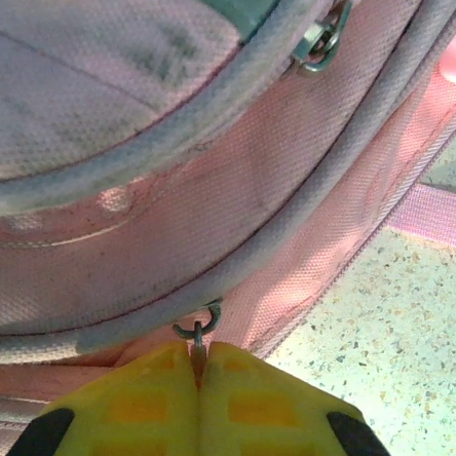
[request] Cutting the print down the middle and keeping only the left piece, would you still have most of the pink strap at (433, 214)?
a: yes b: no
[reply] b
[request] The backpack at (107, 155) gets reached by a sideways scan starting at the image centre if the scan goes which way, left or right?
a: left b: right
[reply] a
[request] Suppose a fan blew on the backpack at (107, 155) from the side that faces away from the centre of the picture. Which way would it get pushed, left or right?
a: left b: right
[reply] b
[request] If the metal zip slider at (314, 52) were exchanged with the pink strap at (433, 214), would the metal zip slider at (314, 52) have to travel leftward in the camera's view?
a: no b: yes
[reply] a
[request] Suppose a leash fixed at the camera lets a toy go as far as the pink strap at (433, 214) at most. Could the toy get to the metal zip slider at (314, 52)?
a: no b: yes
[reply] b
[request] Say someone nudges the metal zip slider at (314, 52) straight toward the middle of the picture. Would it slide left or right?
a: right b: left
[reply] b
